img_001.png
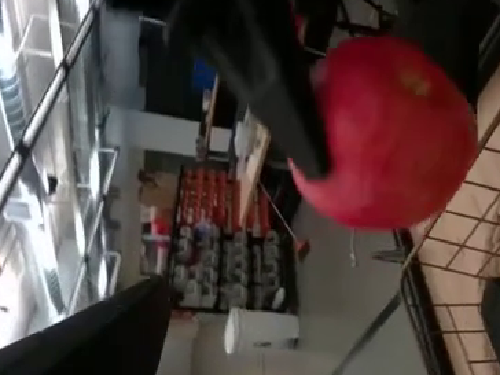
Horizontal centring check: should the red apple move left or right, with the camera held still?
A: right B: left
B
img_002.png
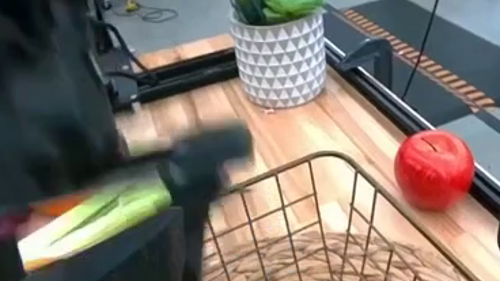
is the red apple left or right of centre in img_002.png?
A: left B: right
B
